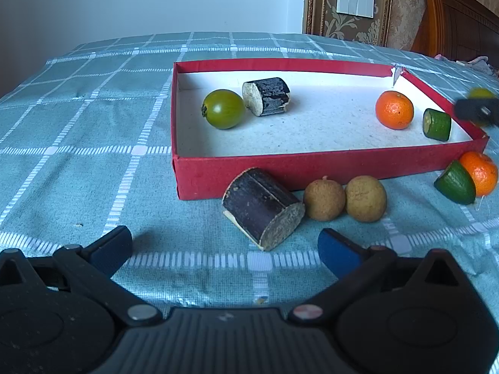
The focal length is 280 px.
- width of the small green fruit at pixel column 224, row 108 (mm)? A rough figure will do. Number only.
= 33
- In this image, which is closer: the red box at pixel column 316, row 115 or the small green fruit at pixel column 224, row 108?
= small green fruit
- How far does the small green fruit at pixel column 224, row 108 sit from the red box at pixel column 316, row 115 (mm)? A rough figure will do. Number only.
= 102
